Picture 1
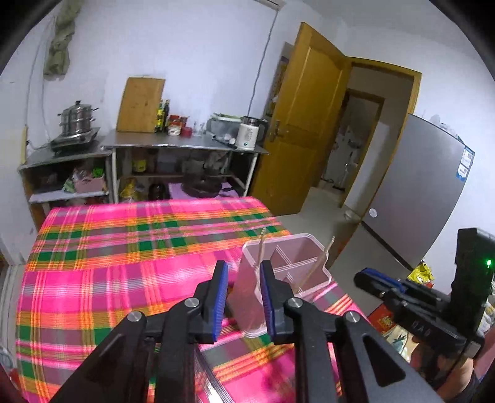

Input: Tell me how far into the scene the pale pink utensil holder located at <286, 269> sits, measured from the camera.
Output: 28.9 cm
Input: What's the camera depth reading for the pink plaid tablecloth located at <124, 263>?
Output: 33.4 cm
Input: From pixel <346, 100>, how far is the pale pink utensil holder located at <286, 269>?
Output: 360.7 cm
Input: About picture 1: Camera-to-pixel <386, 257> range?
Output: 89.4 cm
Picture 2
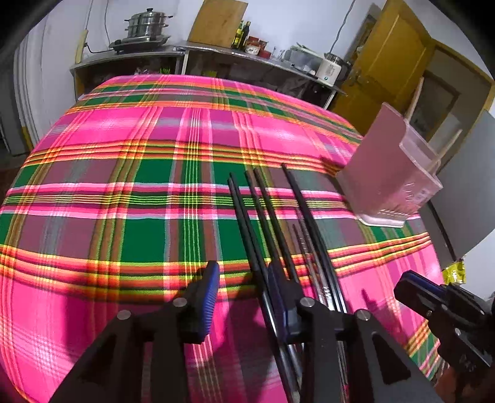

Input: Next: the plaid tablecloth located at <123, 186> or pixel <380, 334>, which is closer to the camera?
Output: pixel <380, 334>
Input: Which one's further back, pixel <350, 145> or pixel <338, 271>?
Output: pixel <350, 145>
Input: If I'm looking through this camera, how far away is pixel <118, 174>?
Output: 15.4 cm
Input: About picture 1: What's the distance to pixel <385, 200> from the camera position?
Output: 89.6 cm
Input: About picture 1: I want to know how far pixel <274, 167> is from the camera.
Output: 165.0 cm
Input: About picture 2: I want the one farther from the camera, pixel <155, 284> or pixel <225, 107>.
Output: pixel <225, 107>
